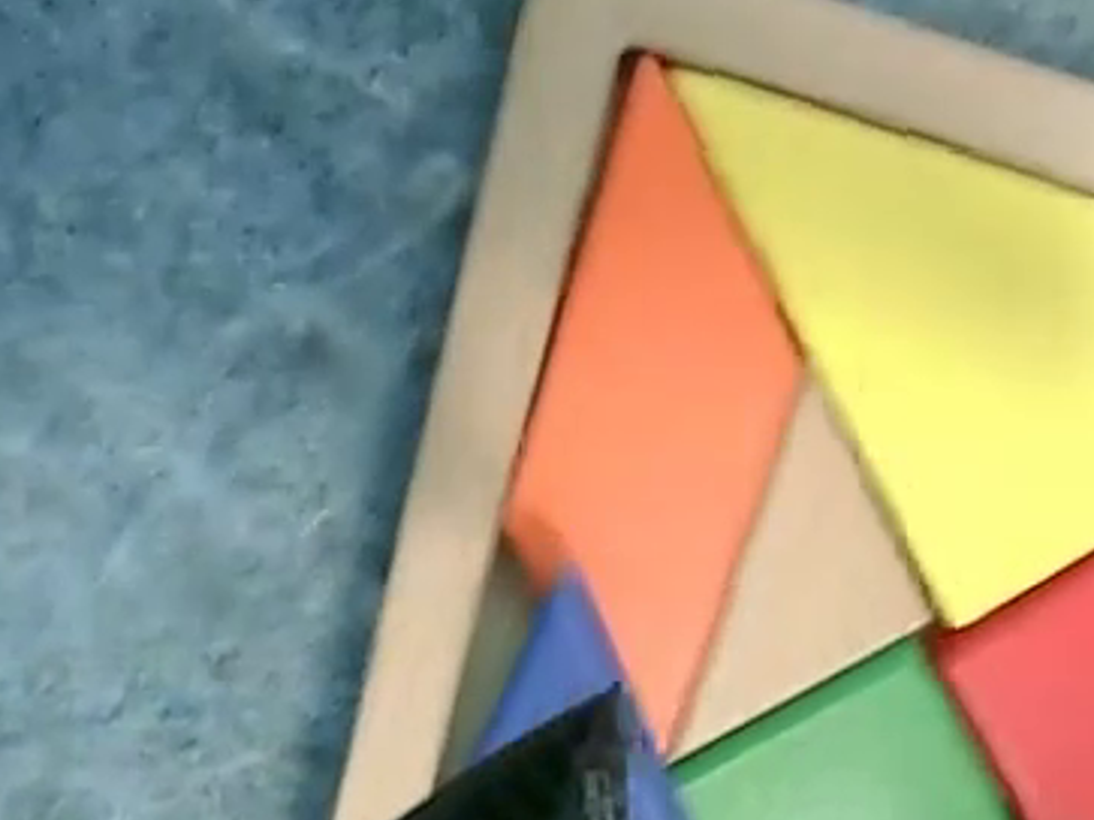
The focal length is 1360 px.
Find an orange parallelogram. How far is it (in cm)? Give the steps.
Pixel: (652, 417)
Edges: (544, 370), (782, 439)
Size in the image = √((782 - 544)² + (439 - 370)²) = 248 px
Real size ≈ 2.7 cm
Distance from the camera = focal length · real size / size in the image = 1360 · 2.7 / 248 = 14.8 cm
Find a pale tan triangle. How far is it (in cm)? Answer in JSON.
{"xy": [812, 583], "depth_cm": 15.4}
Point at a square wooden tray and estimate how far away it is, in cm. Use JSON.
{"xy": [495, 324], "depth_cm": 14.1}
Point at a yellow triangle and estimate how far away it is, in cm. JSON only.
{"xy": [1029, 387], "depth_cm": 15.1}
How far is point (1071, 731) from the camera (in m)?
0.163
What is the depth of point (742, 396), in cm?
14.7
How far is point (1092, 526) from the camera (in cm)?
15.7
